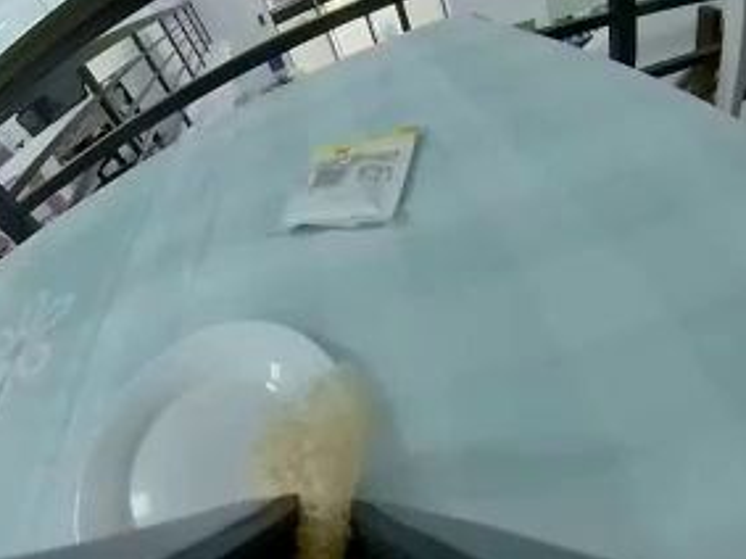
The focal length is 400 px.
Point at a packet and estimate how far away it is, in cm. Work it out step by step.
Location: (359, 175)
Edges: (288, 201), (408, 172)
Apparent size = √((408 − 288)² + (201 − 172)²) = 123 px
Actual size ≈ 8.8 cm
Distance = focal length × actual size ÷ apparent size = 400 × 8.8 ÷ 123 = 28.6 cm
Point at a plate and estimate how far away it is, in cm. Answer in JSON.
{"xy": [196, 423], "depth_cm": 19.7}
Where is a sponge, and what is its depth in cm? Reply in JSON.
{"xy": [320, 462], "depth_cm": 10.9}
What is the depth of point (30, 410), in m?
0.269
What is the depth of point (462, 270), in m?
0.194
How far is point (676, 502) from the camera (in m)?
0.099
